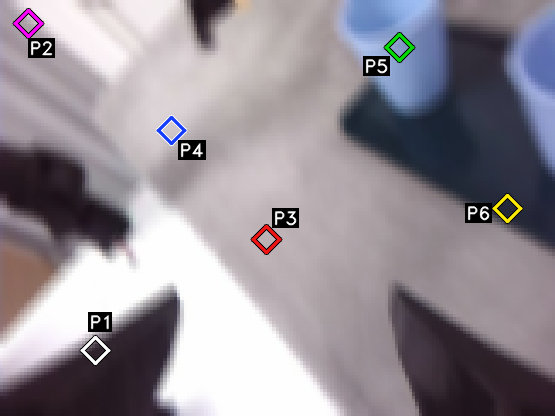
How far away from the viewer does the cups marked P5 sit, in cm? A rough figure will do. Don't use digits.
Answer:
Thirty-one centimetres.
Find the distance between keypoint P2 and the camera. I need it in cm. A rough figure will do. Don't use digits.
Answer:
Ninety-seven centimetres.
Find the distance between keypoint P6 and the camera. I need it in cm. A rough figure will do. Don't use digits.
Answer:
Thirty centimetres.
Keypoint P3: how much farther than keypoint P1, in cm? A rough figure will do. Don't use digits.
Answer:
Thirty-three centimetres.
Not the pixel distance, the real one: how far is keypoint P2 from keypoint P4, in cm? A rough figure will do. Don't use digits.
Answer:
Sixty-nine centimetres.
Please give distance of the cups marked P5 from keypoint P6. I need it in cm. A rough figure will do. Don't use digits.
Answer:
Fifteen centimetres.
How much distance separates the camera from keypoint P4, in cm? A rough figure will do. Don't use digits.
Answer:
Fifty-nine centimetres.
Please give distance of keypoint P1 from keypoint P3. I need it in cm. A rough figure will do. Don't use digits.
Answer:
Thirty-three centimetres.
